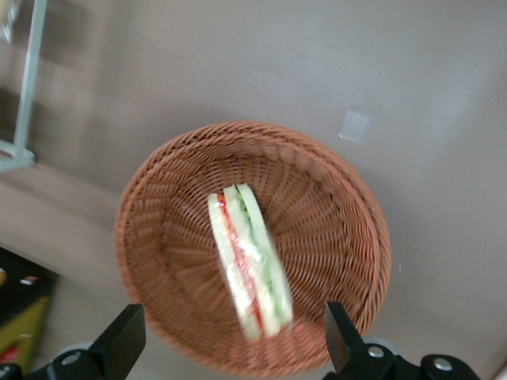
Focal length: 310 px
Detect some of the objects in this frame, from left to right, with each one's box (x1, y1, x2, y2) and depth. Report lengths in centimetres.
1. black and yellow box: [0, 247, 57, 374], 40.4 cm
2. light blue metal rack: [0, 0, 47, 173], 37.4 cm
3. brown wicker basket: [116, 121, 391, 376], 34.0 cm
4. wrapped sandwich: [208, 184, 293, 341], 28.8 cm

